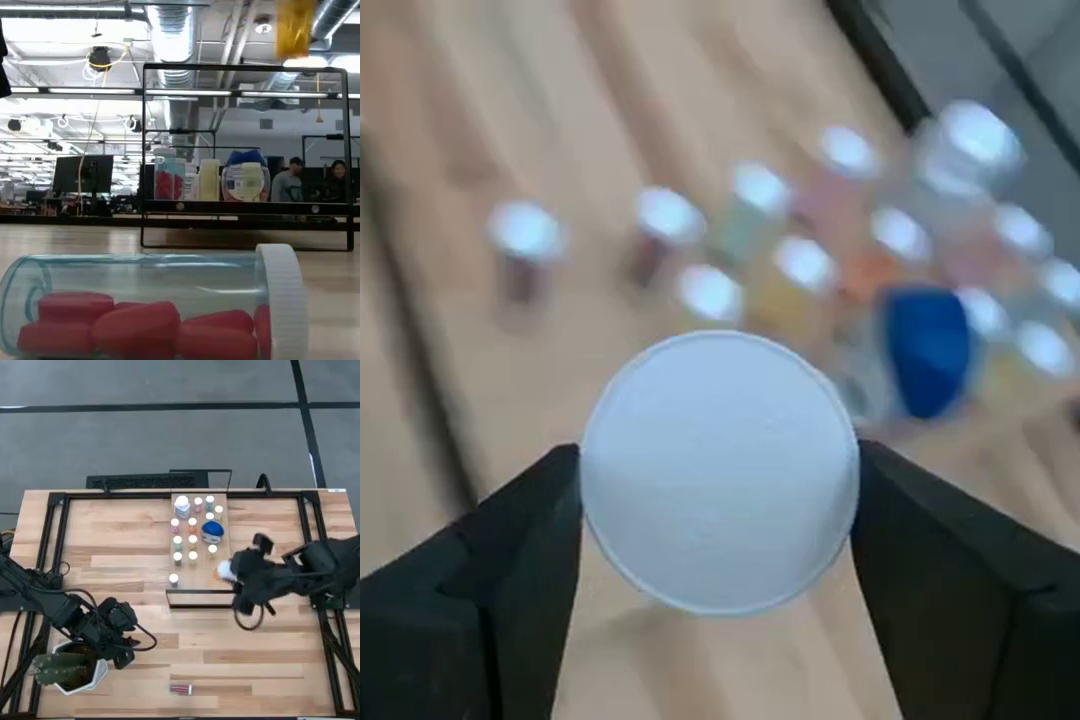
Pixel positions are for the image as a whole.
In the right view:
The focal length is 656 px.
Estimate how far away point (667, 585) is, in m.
0.098
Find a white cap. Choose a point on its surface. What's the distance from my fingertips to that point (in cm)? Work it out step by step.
Where the fingertips would meet: at (708, 473), depth ≈ 10.9 cm
White cap: at (721, 471), depth ≈ 10.0 cm
Forward = object depth - fingertip depth = 10.0 - 10.9 = -0.9 cm
Right of the fingertips ≈ 0.1 cm
Down from the fingertips ≈ -0.2 cm
Distance = √(forward² + right² + down²) = √((-0.9)² + 0.1² + (-0.2)²) = 0.9 cm
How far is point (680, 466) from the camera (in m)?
0.100
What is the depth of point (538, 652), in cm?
8.4
